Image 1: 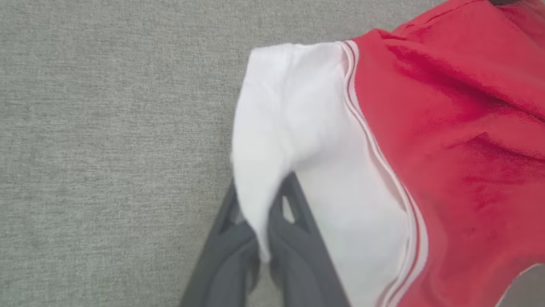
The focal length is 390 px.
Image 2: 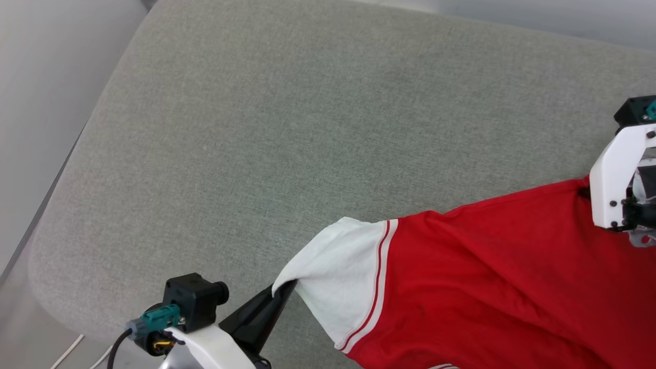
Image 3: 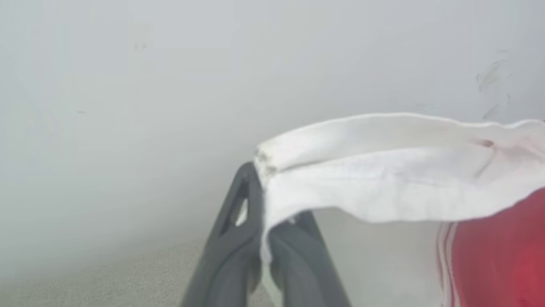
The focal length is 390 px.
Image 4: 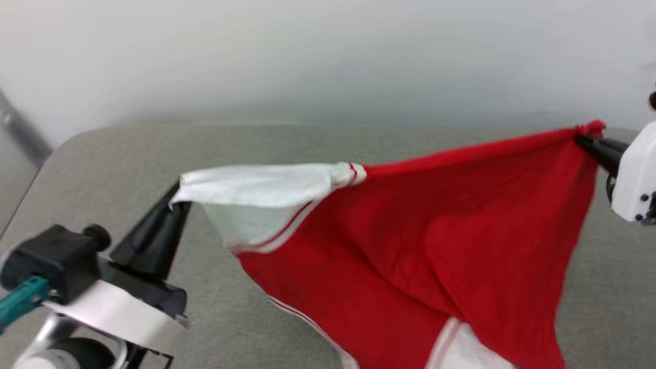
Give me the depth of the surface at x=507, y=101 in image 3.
86.7 cm
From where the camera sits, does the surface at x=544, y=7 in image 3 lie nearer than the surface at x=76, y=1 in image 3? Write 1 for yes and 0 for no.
0
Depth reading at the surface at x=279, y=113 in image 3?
70.8 cm
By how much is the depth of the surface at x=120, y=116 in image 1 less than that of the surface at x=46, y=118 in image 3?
39.6 cm
